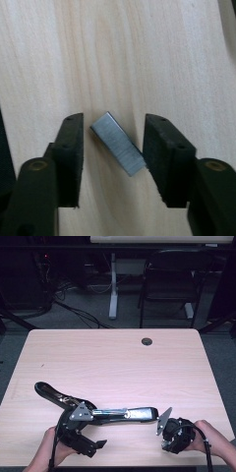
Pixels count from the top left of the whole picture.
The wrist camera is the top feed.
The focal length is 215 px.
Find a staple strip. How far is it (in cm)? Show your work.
Location: (117, 144)
Endpoints: (99, 119), (139, 169)
Size in pixels = √((139 - 99)² + (169 - 119)²) = 64 px
Real size ≈ 3.4 cm
Distance from the camera = focal length × real size / size in pixels = 215 × 3.4 / 64 = 11.4 cm
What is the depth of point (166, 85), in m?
0.117
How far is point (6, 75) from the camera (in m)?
0.119
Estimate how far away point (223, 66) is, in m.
0.115
